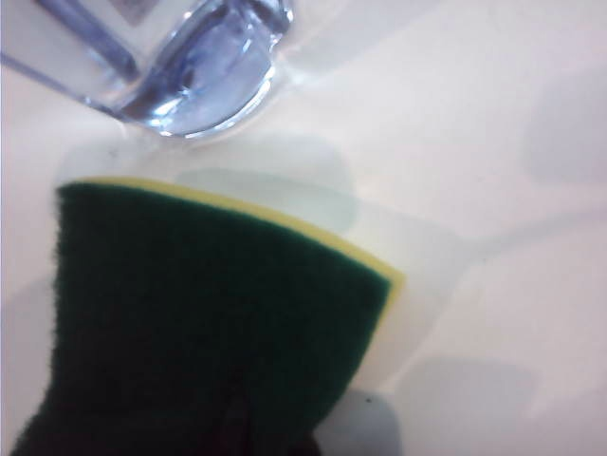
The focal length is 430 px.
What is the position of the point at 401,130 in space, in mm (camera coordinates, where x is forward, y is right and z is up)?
(106, 23, 24)

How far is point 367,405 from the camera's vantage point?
102mm

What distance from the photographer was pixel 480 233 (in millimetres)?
99

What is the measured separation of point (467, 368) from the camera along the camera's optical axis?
0.320 feet

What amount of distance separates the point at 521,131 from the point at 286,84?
59 mm

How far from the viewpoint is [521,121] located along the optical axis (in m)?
0.10

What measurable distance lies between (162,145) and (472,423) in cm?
10.5

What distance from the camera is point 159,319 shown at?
113 mm

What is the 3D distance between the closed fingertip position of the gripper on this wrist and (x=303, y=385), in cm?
1.0

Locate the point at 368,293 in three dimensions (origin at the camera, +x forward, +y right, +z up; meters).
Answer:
(0.103, 0.014, -0.016)

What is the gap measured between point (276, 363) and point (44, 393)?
0.237ft

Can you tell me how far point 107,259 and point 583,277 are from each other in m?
0.12

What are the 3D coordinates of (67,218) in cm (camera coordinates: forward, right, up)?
(12.6, -7.0, 0.2)

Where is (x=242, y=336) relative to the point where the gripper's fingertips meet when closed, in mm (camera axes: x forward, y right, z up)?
(11, -8, 10)

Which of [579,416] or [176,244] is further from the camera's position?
[176,244]

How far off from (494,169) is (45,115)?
0.426 feet

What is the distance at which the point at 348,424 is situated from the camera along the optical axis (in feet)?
0.34

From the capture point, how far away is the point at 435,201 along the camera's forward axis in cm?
10.2

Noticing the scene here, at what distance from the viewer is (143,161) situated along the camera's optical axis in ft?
0.40

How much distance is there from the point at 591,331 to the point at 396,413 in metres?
0.05

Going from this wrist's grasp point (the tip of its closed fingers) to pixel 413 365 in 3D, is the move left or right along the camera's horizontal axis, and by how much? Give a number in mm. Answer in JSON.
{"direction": "right", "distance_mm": 33}

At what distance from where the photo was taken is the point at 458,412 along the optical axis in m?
0.10
